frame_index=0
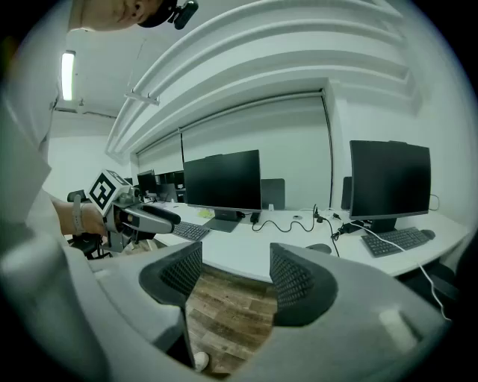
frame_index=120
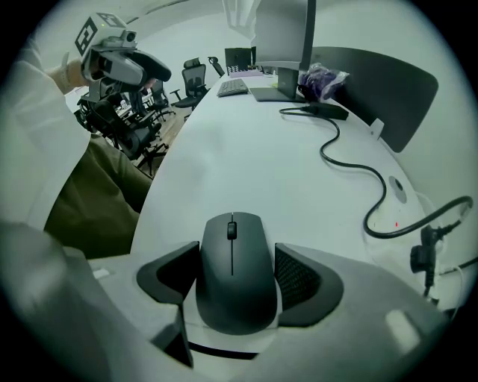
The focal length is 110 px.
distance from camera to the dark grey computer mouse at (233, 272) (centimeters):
7.4
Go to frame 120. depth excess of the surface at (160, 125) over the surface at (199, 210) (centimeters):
100.5
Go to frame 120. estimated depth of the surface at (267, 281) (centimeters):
7.1
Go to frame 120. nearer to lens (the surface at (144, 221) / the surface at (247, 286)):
surface at (247, 286)
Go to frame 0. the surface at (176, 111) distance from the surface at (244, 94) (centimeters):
87.7
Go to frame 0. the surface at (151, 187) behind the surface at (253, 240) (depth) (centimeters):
79.5
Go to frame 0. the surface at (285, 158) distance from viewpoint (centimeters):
97.6
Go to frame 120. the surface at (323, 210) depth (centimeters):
11.5
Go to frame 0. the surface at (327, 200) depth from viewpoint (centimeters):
89.1
